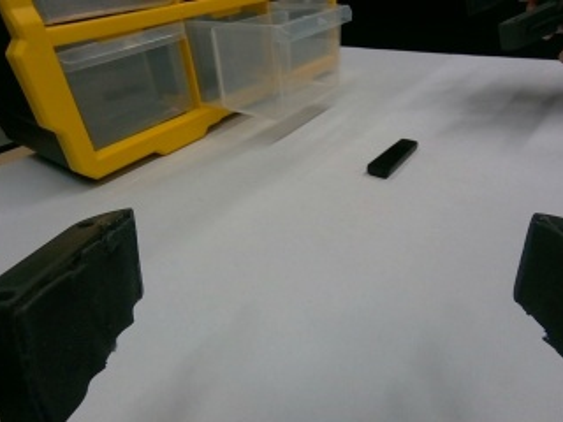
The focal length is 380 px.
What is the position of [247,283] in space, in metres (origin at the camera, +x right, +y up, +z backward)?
(-0.019, -0.040, -0.212)

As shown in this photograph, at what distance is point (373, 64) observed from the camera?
56.7 centimetres

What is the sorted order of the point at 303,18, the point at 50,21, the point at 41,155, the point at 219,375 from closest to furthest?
the point at 219,375 < the point at 50,21 < the point at 303,18 < the point at 41,155

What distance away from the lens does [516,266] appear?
20.4 cm

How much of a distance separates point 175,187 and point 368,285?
7.16 inches

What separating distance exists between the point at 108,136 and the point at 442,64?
455 mm

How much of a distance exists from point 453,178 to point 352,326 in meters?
0.160

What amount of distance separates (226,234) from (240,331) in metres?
0.080

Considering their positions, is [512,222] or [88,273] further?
[512,222]

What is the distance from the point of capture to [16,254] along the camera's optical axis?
0.255 metres

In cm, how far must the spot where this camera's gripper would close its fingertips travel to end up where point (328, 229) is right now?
13.4

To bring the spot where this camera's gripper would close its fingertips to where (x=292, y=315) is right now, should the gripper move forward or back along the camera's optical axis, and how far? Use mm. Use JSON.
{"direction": "forward", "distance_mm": 78}

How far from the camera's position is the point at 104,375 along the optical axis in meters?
0.173

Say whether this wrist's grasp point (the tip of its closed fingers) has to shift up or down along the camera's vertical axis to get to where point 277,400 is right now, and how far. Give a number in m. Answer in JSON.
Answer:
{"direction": "down", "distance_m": 0.070}

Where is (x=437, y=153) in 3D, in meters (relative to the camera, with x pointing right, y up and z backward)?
(0.132, 0.048, -0.319)

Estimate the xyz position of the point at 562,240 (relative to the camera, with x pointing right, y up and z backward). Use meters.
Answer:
(0.057, -0.006, -0.075)

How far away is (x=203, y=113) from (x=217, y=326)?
0.252m

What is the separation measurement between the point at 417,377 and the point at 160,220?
194mm

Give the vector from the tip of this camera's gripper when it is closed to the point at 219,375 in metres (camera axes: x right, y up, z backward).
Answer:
(-0.040, -0.064, -0.054)

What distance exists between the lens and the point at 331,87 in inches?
16.17

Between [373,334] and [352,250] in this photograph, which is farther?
[352,250]

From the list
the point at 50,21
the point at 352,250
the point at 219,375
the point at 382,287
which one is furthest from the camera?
the point at 50,21

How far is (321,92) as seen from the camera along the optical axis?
396 millimetres

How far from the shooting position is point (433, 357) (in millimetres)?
165

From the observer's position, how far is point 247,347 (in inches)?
7.02

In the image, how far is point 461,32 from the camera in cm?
58.7

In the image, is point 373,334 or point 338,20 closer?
point 373,334
